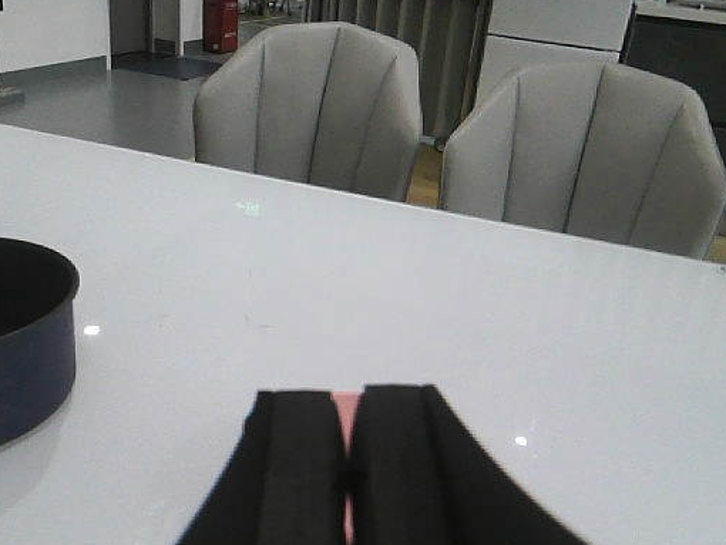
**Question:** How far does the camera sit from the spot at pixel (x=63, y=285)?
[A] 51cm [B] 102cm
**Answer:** A

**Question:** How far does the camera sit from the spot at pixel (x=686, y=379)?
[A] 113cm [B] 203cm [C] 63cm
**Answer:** C

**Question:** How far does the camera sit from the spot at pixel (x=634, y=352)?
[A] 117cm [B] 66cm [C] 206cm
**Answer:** B

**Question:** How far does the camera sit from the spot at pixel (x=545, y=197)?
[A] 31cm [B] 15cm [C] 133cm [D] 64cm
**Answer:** C

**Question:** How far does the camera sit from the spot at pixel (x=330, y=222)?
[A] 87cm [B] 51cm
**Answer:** A

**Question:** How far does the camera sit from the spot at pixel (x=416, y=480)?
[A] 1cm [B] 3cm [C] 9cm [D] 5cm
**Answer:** C

